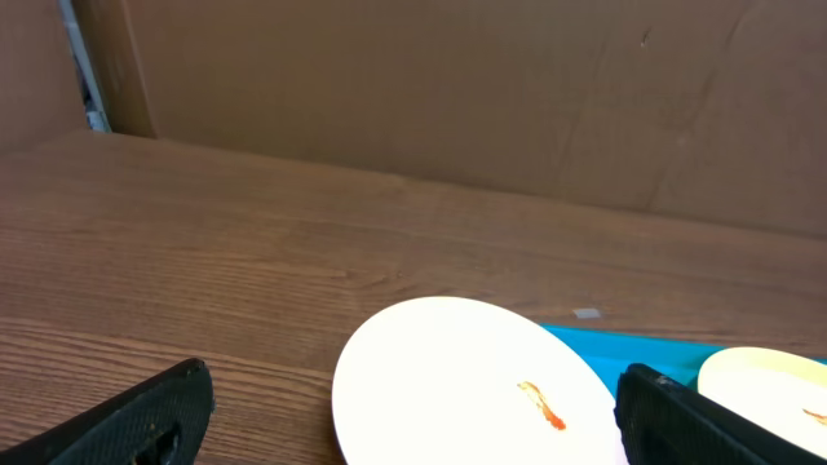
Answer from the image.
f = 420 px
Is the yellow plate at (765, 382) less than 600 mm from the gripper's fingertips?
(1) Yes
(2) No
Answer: 1
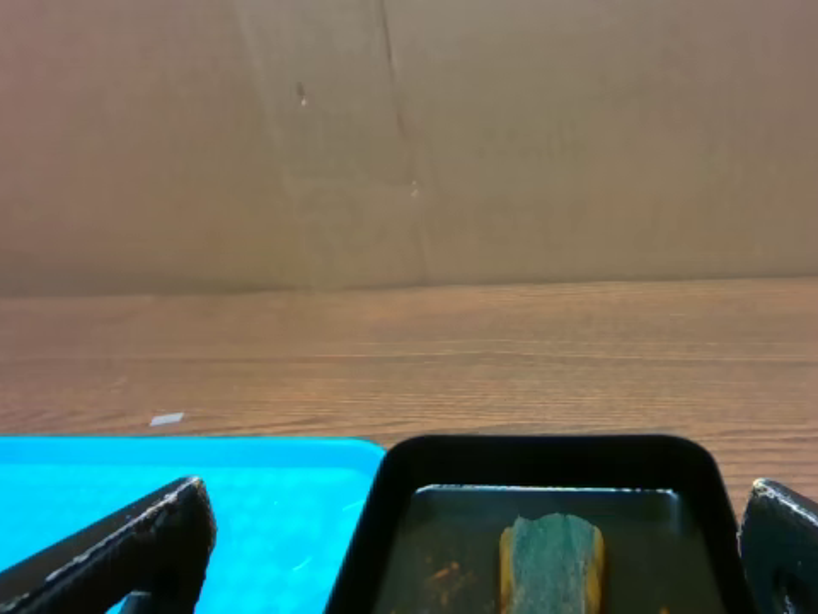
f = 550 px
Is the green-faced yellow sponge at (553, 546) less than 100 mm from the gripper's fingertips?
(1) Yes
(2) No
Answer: 2
